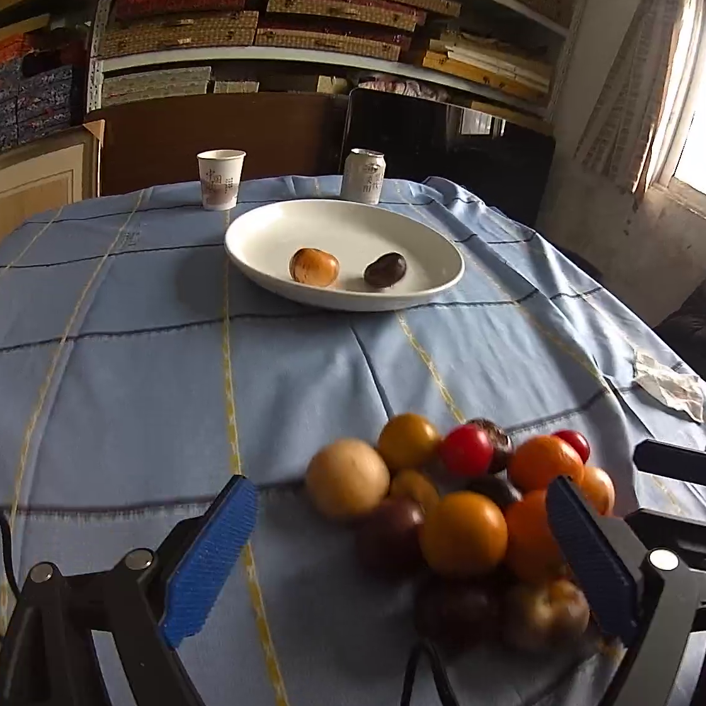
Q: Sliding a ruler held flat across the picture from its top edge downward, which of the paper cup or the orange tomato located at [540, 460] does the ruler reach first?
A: The paper cup.
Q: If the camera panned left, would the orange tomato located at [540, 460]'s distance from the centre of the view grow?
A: Yes.
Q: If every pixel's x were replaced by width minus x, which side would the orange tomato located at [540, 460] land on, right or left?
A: Left.
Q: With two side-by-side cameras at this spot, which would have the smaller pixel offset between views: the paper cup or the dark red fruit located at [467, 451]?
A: The paper cup.
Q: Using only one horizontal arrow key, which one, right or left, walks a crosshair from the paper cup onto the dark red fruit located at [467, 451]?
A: Right.
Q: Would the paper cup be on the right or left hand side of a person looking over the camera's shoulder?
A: Left.
